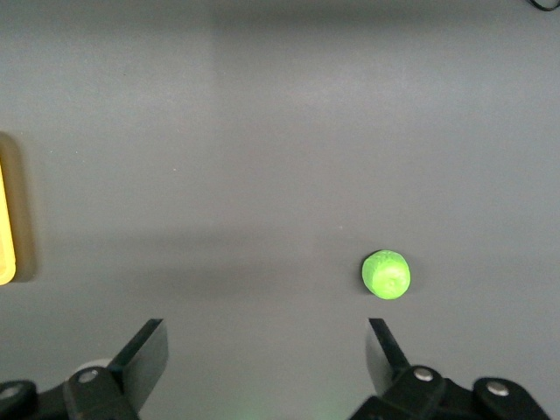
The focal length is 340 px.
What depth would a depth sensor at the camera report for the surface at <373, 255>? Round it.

Roughly 0.56m.

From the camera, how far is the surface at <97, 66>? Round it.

About 0.52m.

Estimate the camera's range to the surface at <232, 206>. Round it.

It's 0.56m away.

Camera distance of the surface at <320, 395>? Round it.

Roughly 0.64m from the viewpoint.

